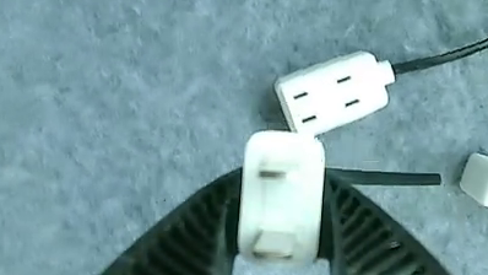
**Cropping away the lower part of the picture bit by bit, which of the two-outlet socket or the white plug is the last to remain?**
the two-outlet socket

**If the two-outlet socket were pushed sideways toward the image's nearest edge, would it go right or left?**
right

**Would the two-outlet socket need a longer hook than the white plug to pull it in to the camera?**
yes

